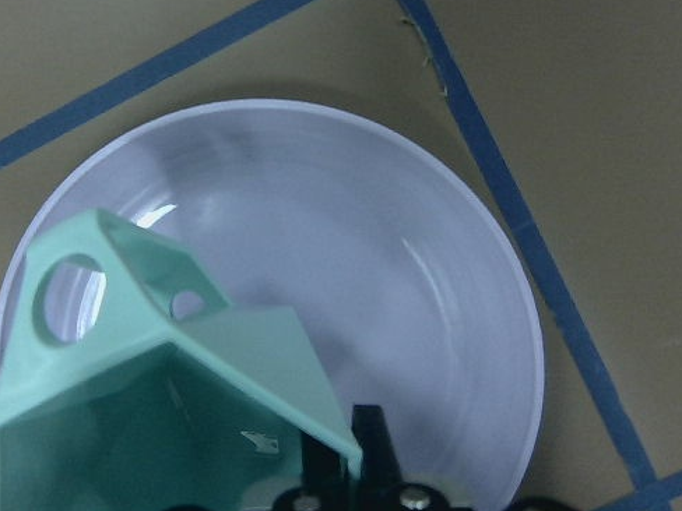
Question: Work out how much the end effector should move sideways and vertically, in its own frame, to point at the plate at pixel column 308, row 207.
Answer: Left 0.7cm, up 5.1cm

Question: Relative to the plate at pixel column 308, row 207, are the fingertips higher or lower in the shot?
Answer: Lower

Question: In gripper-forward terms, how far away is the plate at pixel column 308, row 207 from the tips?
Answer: Approximately 9.3cm

